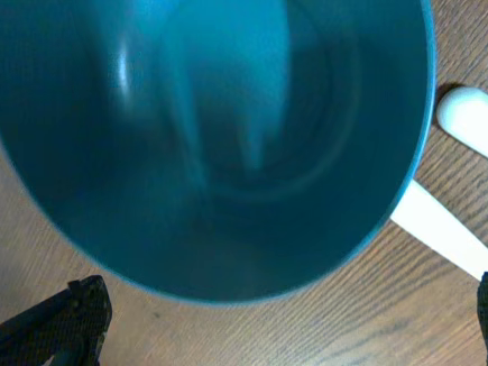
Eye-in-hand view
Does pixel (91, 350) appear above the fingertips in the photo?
no

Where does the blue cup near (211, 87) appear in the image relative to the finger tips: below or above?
above

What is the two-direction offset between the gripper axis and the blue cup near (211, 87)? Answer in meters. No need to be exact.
0.04m to the left and 0.03m up

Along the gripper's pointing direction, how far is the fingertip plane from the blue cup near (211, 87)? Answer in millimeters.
114mm

